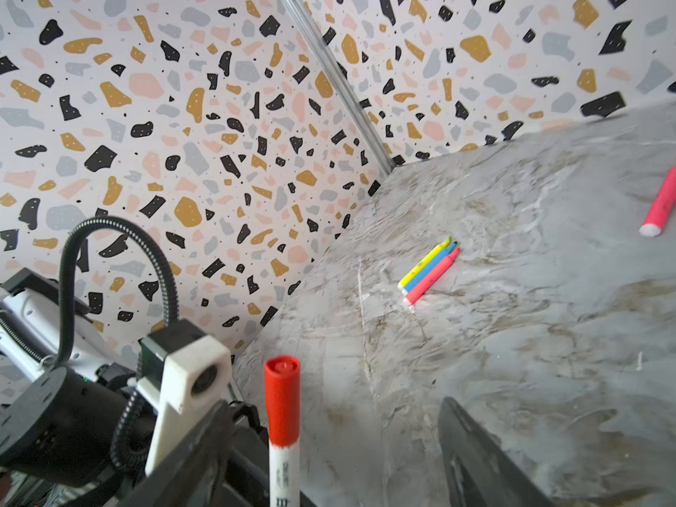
If the red cap located at 283,368 were nudged slightly leftward in the image, would it get farther sideways from the yellow pen located at 438,249?
=> yes
Looking from the camera, where would a wedge on the red cap located at 283,368 stop it from drifting sideways into the pink pen located at 412,296, left or right?
=> right
If both were identical tools, which would look smaller to this wrist camera, the red cap located at 283,368 or the pink pen located at 412,296?
=> the pink pen
